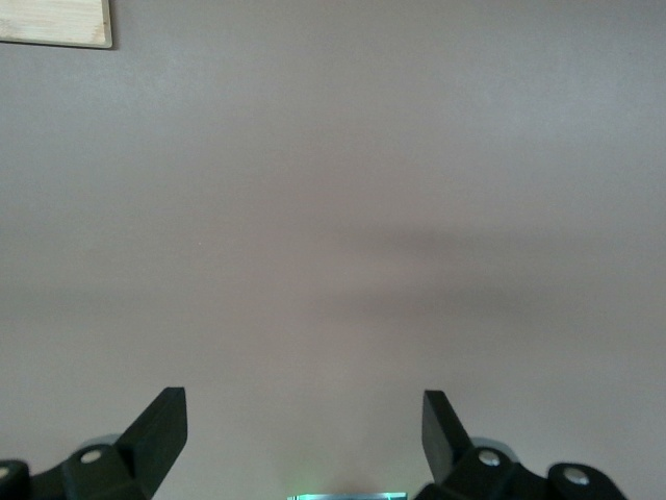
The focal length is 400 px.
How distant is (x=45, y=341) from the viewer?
1.731 ft

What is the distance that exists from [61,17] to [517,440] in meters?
0.832

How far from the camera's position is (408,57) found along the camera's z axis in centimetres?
47.4

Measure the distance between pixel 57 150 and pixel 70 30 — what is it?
131 mm

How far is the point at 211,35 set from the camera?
0.450m

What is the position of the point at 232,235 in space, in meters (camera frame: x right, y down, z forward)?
(-0.131, -0.020, 0.513)

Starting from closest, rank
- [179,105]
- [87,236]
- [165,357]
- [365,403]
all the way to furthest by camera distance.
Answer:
[179,105], [87,236], [165,357], [365,403]

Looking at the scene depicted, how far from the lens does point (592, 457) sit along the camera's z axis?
669mm

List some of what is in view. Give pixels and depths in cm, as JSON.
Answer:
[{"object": "light wooden rectangular board", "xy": [54, 20], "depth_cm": 42.2}]

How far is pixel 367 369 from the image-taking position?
22.97 inches

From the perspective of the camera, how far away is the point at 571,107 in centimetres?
50.8

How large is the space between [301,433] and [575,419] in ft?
1.447

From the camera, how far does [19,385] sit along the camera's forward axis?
0.541m

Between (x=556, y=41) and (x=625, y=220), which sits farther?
(x=625, y=220)

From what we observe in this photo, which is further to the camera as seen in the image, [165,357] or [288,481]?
[288,481]

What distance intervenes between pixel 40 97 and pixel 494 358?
26.70 inches

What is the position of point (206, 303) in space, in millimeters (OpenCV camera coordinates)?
(-172, 69, 535)

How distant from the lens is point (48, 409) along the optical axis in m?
0.555
